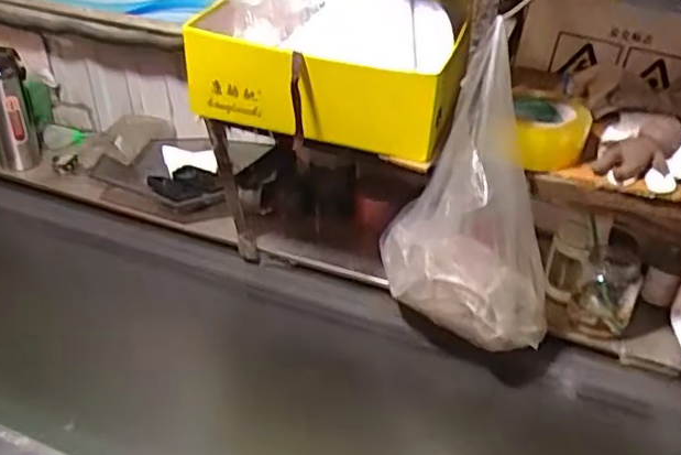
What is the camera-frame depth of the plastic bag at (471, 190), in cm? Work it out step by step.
Edge pixels: (494, 22), (538, 346)
Actual size parallel to the image plane ~ 41.2 cm
Apparent size = sqrt((538 - 494)**2 + (346 - 22)**2) = 327 px
Focal length ~ 660 px
Depth = focal length * actual size / apparent size = 660 * 41.2 / 327 = 83.2 cm
